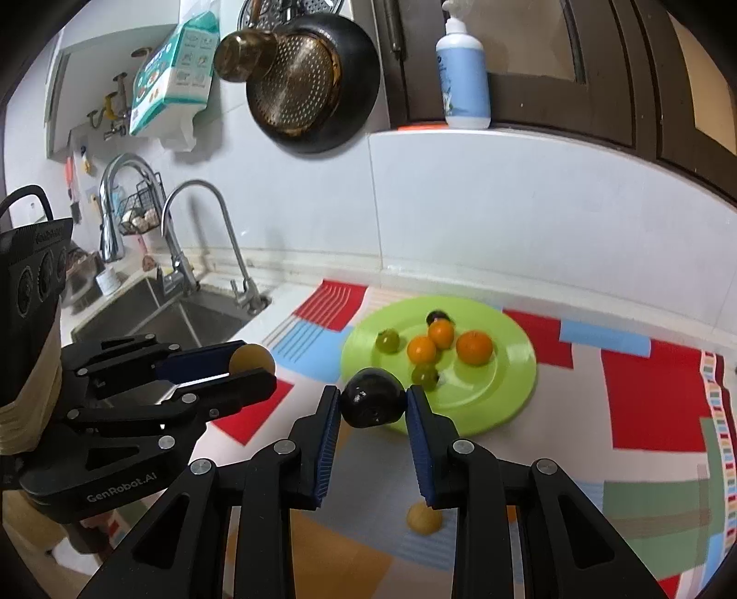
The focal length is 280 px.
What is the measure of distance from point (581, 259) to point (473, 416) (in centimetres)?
24.5

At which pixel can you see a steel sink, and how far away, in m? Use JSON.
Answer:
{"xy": [184, 318], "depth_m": 0.521}

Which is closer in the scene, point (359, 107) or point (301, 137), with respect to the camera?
point (359, 107)

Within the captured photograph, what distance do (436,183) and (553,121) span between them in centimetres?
19.7

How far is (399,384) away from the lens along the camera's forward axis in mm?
121

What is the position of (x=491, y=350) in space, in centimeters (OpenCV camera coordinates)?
(13.1, 3.7, 29.1)

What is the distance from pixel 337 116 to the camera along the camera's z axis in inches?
11.33

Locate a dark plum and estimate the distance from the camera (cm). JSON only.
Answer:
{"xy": [373, 404], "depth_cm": 11.4}

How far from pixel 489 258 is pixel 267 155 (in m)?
0.392

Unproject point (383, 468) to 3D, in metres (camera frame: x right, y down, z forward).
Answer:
(0.010, 0.134, 0.225)

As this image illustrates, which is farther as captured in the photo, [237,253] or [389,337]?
[237,253]

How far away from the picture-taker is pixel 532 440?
0.723 feet

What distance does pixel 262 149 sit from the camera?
0.399 m

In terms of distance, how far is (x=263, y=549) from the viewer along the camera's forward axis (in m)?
0.041

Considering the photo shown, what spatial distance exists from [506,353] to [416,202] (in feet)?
0.736

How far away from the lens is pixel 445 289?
0.394 metres

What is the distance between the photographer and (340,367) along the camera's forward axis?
1.004 ft

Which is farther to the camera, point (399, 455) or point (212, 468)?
point (399, 455)

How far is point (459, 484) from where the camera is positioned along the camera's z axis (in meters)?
0.068

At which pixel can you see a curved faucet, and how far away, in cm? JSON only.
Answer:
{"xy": [228, 220], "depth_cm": 39.7}

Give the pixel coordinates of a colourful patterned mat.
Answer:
(645,392)

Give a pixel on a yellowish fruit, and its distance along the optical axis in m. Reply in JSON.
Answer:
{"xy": [424, 519], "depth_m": 0.164}
